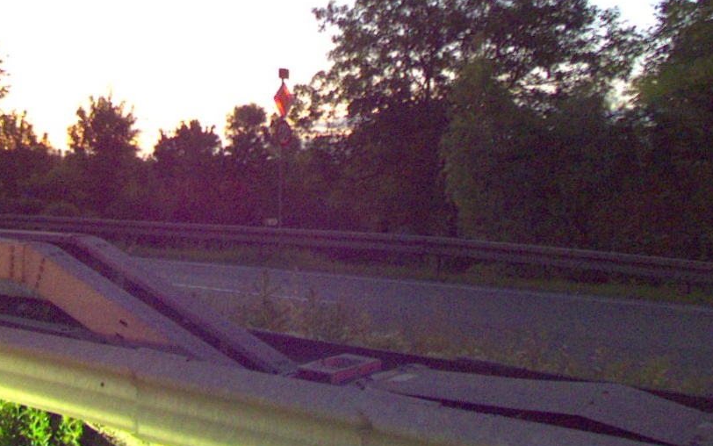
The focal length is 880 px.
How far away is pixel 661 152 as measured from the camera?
1927 centimetres

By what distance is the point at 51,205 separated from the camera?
2281 inches

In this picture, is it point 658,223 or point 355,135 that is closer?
point 658,223

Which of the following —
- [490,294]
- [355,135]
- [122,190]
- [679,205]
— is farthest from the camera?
[122,190]

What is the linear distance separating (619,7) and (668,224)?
4.48 meters

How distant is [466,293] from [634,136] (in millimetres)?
7136

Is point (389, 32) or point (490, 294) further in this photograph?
point (389, 32)

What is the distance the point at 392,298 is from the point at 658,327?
3.50m

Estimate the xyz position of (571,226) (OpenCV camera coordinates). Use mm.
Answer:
(4125, 25, 18707)

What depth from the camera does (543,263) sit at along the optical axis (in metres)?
15.4

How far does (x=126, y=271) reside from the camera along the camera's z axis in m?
16.0

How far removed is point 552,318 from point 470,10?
24.8m

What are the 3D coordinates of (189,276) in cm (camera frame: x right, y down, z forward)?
(-299, 94, 1552)

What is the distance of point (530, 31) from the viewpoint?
33198mm

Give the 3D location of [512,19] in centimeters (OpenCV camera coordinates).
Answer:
(555, -728, 3349)

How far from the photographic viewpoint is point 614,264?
14.9m

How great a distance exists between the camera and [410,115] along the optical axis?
32.3 metres

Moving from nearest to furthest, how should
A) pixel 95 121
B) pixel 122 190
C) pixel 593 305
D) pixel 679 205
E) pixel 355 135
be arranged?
1. pixel 593 305
2. pixel 679 205
3. pixel 355 135
4. pixel 95 121
5. pixel 122 190

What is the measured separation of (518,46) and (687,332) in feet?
75.4

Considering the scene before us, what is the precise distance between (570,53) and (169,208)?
17555 mm

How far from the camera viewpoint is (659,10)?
61.5ft

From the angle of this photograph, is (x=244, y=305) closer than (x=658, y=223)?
Yes

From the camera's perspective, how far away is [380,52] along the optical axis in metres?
39.8
